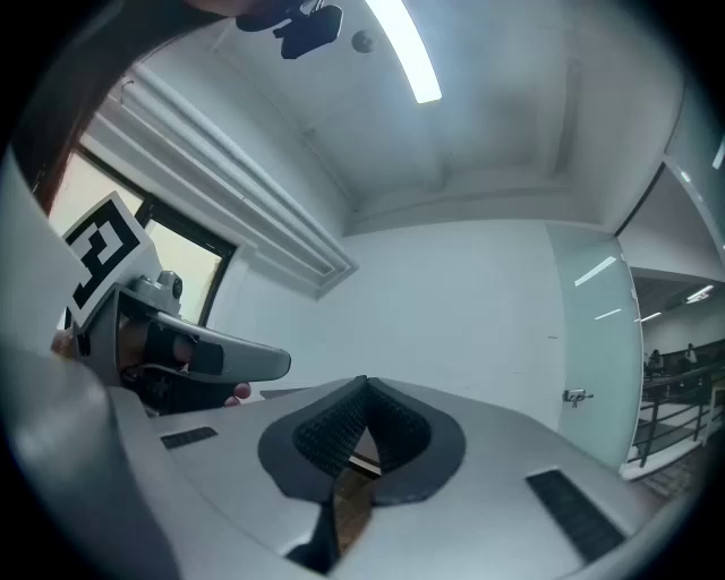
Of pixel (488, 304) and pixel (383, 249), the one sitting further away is pixel (383, 249).
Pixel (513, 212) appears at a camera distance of 1.61 meters.
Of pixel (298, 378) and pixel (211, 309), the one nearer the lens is pixel (211, 309).
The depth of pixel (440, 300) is 1.50 meters.
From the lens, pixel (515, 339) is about 1.08 meters away.
